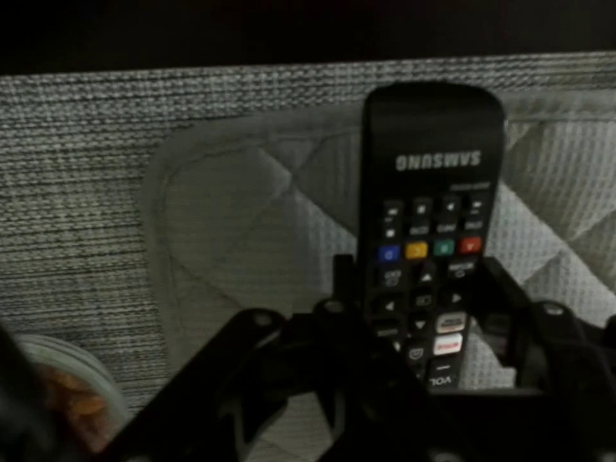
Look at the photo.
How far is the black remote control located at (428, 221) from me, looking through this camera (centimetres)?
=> 13.9 cm
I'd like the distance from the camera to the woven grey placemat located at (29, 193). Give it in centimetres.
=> 17.3 cm
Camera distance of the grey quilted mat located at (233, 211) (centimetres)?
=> 17.4 cm
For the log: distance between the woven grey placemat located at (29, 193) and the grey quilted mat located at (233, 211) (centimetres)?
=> 7.2 cm
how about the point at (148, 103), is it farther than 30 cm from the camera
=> no
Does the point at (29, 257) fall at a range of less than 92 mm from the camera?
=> no
